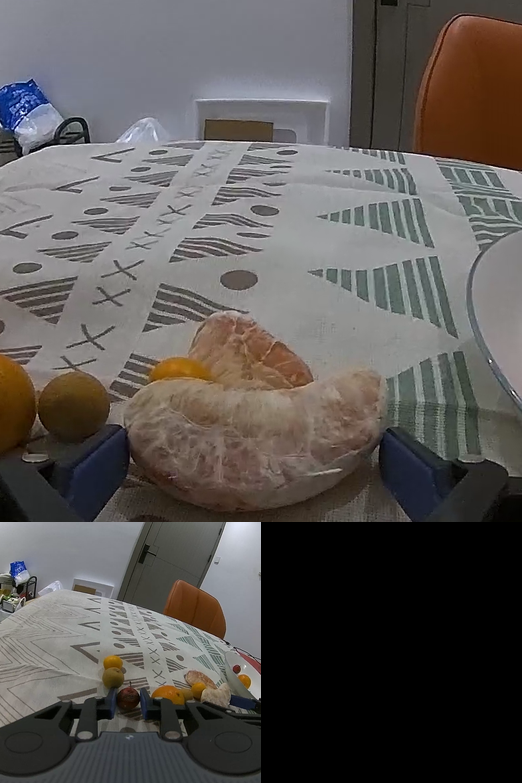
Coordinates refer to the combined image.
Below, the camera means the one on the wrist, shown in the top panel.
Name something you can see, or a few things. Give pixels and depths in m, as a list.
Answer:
- peeled pomelo segment (252, 438): 0.126 m

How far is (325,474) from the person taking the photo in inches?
4.90

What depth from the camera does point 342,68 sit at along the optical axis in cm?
154.6

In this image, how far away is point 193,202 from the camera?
1.168 feet

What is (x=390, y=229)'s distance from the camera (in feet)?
1.01

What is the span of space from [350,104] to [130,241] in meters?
1.44

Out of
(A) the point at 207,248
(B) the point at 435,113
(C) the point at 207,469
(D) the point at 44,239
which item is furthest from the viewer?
(B) the point at 435,113

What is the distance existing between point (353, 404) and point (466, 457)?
57 mm

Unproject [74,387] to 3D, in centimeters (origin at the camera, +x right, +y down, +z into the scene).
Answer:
(-6.8, 4.5, 16.7)

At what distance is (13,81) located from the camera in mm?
1815

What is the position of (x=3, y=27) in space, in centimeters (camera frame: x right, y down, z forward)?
(-105.6, -100.1, 169.8)

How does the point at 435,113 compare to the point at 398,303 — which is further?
the point at 435,113

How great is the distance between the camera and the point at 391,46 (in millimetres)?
1465

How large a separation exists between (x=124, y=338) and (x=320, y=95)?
1.53 meters

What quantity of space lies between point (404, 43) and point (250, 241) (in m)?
1.44

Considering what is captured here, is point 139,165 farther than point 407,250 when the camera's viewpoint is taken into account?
Yes

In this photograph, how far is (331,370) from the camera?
0.647 feet

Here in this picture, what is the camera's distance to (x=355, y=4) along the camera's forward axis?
4.679 ft
